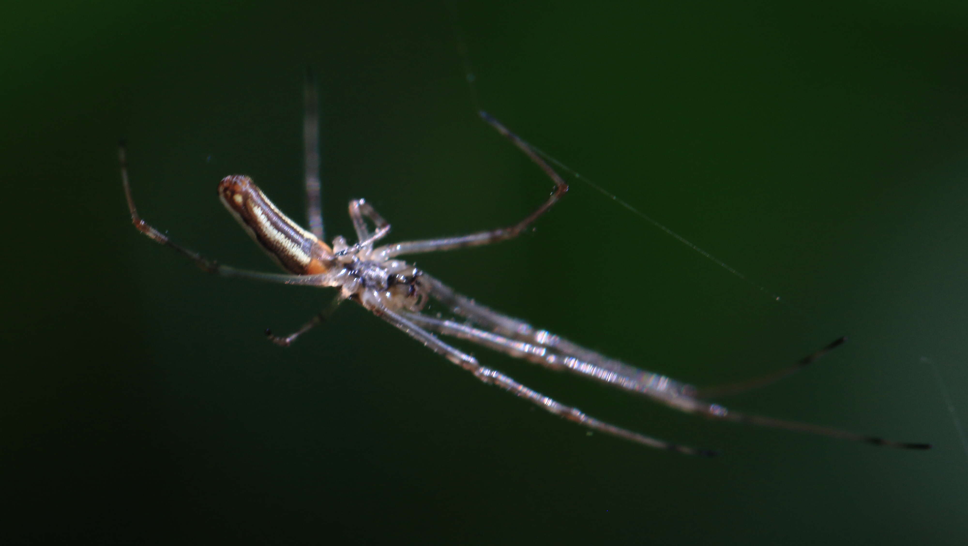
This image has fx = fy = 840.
The longest visible dimension of the long-bodied spider at (468, 322) is 4.5 cm.
Width-wise, the long-bodied spider at (468, 322) comes in at 1.2 cm.
From the lens, the long-bodied spider at (468, 322) is about 4.4 cm away.
